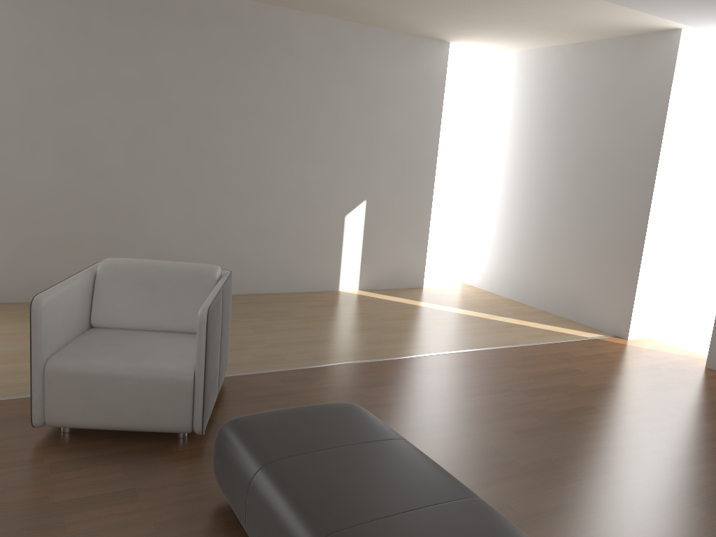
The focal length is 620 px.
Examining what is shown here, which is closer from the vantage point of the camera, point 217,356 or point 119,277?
point 217,356

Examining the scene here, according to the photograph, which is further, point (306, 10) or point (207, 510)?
point (306, 10)

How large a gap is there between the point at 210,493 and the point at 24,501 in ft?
2.22

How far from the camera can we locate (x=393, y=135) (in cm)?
627

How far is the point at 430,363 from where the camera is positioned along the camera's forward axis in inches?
170

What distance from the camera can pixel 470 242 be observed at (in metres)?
7.21

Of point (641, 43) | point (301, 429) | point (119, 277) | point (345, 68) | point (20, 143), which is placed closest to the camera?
point (301, 429)

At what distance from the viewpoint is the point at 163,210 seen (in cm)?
530

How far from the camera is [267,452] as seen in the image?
2.16 meters

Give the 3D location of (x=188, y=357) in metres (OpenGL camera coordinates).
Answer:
(-0.79, -0.42, -2.91)

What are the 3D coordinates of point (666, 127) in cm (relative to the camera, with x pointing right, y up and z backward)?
(254, 116, -509)

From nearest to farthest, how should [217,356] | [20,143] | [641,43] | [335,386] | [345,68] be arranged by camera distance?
[217,356] < [335,386] < [20,143] < [641,43] < [345,68]

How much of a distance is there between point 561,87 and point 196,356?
473cm

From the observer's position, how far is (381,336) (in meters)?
4.85

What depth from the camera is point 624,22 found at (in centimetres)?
491

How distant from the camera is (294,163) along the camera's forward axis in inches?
229

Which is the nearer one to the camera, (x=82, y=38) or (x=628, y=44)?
(x=82, y=38)

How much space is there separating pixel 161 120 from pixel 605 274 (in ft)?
13.4

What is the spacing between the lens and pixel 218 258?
18.5 ft

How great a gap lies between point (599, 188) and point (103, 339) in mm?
4445

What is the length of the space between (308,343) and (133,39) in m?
2.79

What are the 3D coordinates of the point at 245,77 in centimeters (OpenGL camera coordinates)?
(-99, 167, -542)

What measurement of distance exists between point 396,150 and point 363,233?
3.00 feet
